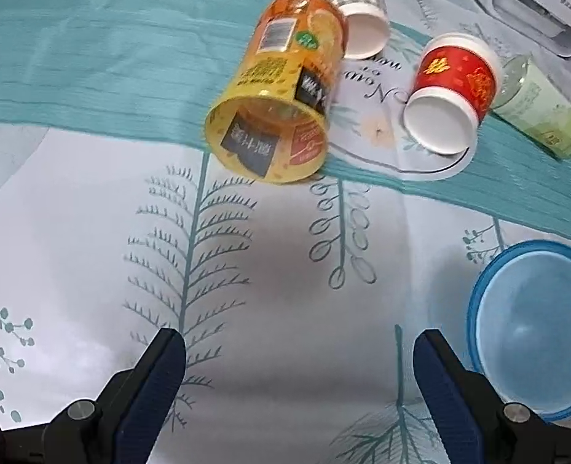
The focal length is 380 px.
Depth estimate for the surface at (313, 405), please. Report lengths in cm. The surface at (313, 405) sits about 16.2 cm away.
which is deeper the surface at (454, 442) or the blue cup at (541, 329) The blue cup at (541, 329), by depth.
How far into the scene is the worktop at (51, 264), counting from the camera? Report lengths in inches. 6.2 in, roughly.
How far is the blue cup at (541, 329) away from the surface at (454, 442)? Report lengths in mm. Best guess: 81 mm.
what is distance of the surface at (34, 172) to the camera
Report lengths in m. The camera is 0.175 m from the surface at (34, 172).
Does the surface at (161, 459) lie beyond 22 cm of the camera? no
